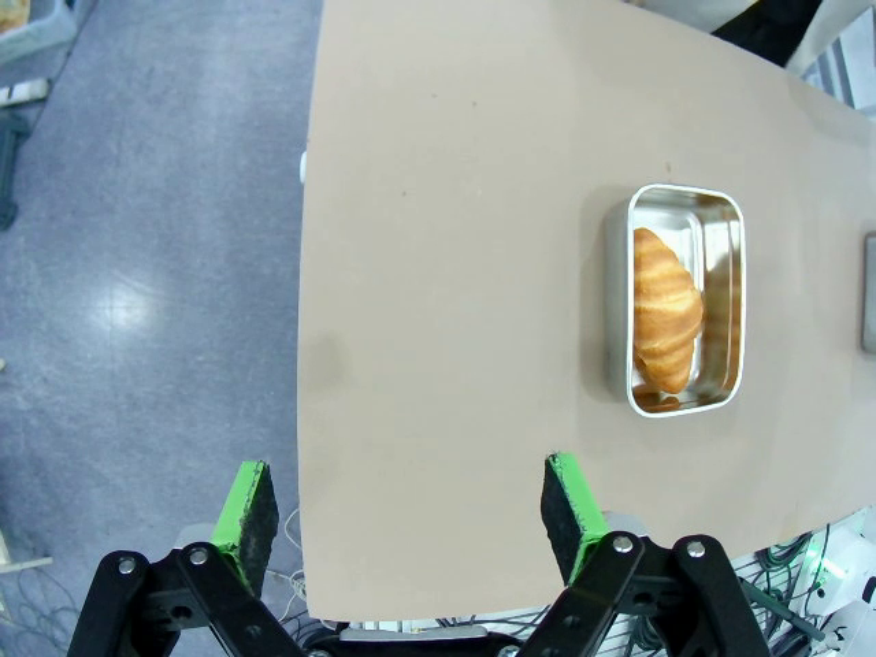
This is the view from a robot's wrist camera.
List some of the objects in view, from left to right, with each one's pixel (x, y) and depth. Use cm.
golden brown croissant: [668, 305]; 36.9 cm
silver metal tray: [704, 227]; 40.8 cm

